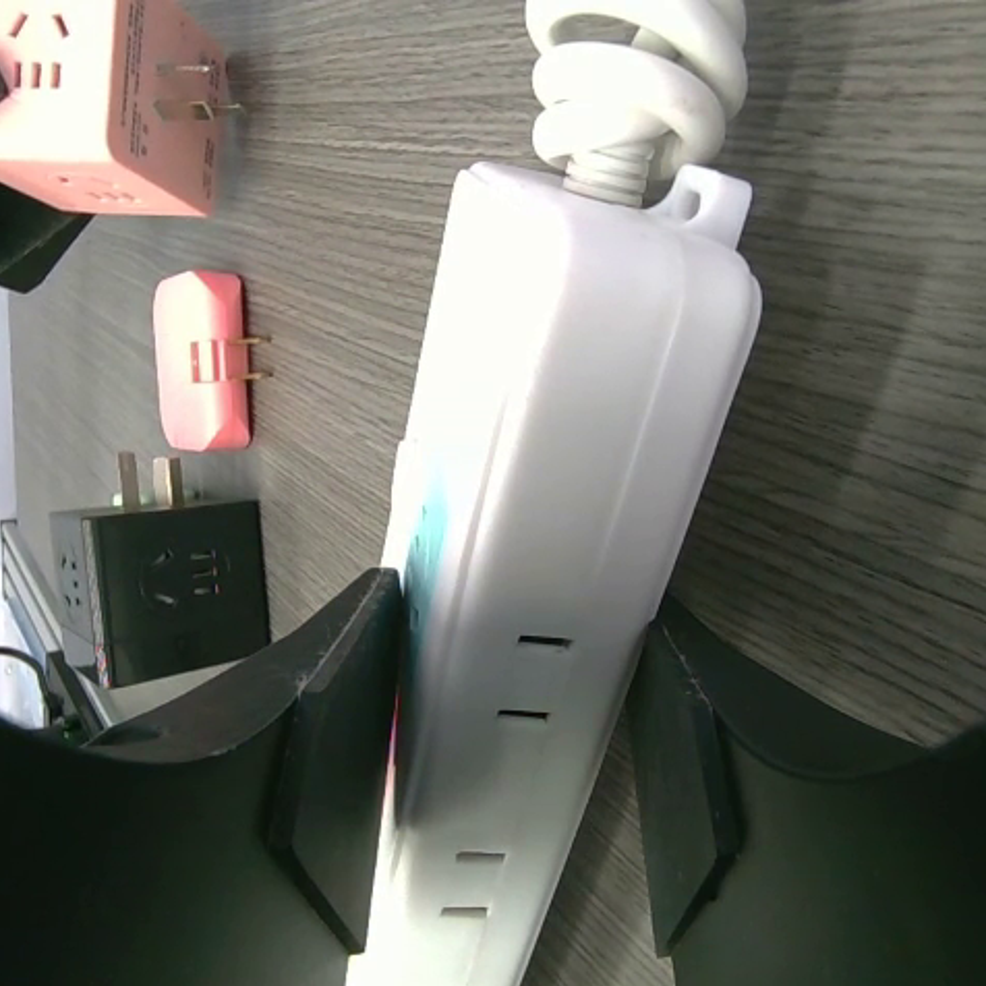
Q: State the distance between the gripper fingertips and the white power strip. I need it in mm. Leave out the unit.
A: 68
